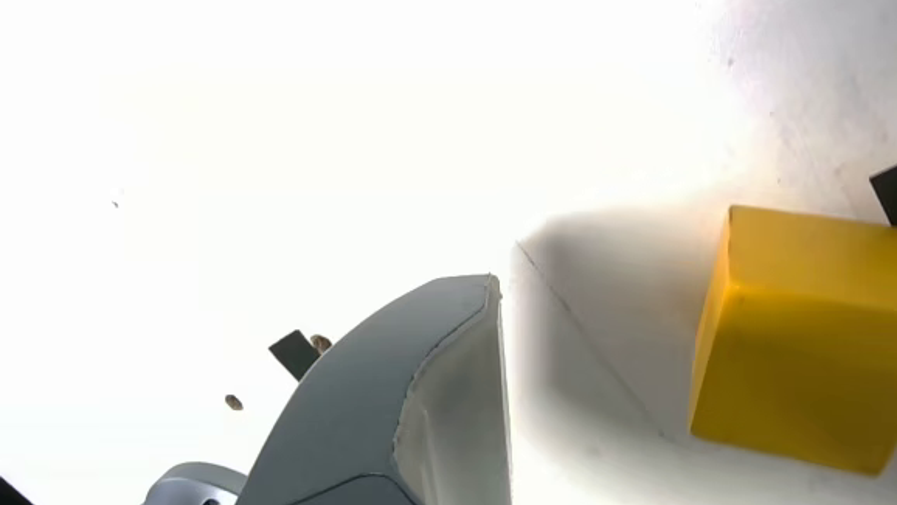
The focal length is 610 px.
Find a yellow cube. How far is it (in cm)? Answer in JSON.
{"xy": [818, 341], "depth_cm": 11.3}
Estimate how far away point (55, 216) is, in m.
0.227
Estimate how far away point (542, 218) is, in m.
0.163
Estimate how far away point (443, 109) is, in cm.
15.6
